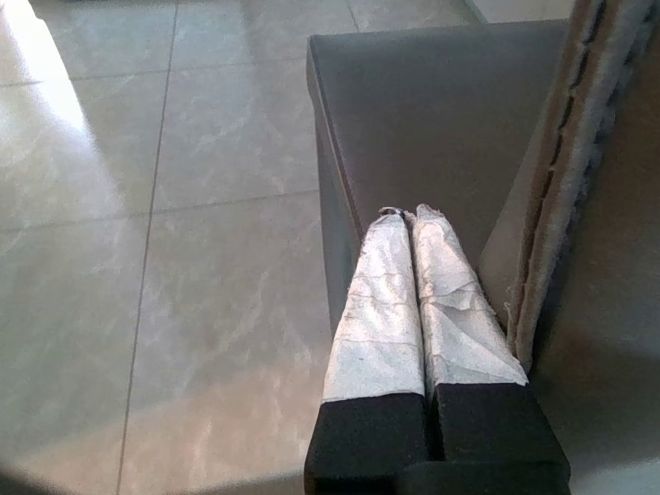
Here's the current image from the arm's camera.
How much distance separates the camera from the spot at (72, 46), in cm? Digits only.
165.5
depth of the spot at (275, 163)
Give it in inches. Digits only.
48.2
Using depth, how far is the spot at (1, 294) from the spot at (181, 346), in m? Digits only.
0.404
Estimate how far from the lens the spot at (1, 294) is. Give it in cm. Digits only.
100.7
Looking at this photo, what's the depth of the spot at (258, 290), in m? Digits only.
0.976
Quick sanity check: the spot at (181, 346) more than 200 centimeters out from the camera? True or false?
False.
